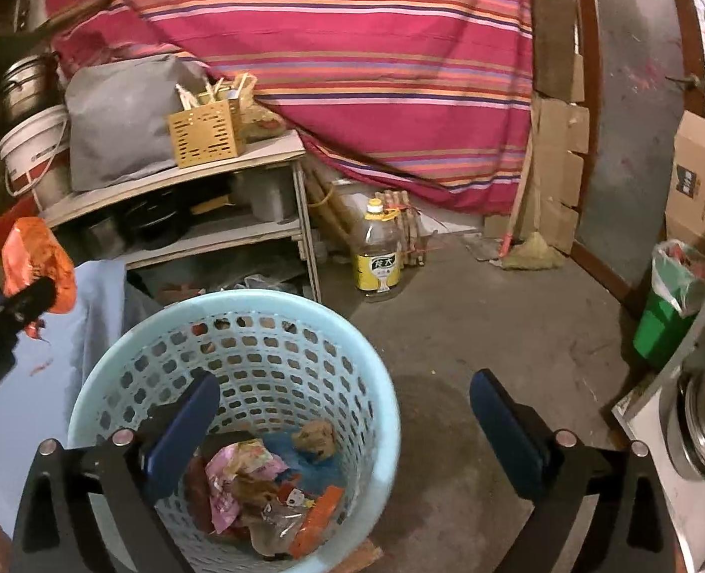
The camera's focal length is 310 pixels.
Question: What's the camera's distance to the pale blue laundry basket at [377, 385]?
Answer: approx. 19.2cm

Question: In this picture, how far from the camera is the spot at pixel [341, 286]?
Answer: approx. 112.4cm

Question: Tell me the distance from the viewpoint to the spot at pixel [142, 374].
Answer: approx. 23.4cm

